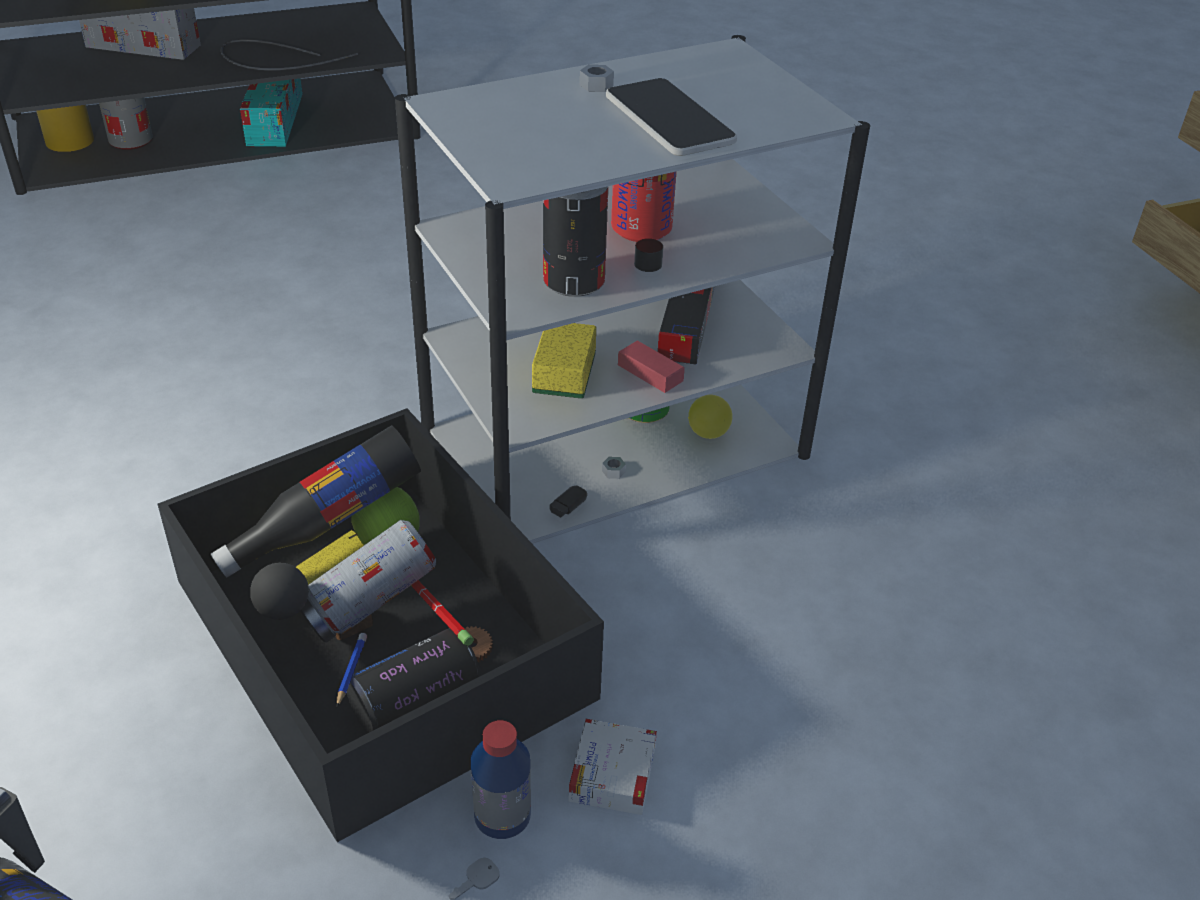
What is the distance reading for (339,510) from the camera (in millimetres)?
1324

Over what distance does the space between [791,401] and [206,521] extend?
2.544ft

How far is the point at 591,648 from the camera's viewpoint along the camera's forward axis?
1.239 meters

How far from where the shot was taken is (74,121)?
2134mm

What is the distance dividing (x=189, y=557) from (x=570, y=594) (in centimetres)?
39.4

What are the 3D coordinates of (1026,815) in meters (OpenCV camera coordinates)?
(0.412, 0.353, 1.211)

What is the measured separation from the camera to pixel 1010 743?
127.5 cm

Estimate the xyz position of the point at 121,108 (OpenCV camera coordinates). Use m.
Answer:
(-0.808, -0.577, 2.118)

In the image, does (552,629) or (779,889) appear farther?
(552,629)

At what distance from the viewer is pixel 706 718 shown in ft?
4.226

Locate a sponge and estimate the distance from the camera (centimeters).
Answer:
[564, 360], 142.0 centimeters

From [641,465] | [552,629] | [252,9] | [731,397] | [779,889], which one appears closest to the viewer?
[779,889]

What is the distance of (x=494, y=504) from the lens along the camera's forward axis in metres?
1.348

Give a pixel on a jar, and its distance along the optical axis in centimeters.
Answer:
(367, 580), 127.7 centimeters

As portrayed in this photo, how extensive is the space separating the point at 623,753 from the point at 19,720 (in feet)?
1.998

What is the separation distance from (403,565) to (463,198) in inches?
38.09

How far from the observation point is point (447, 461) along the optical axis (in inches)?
55.10

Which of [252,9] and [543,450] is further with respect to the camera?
[252,9]

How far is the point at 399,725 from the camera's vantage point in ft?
3.687
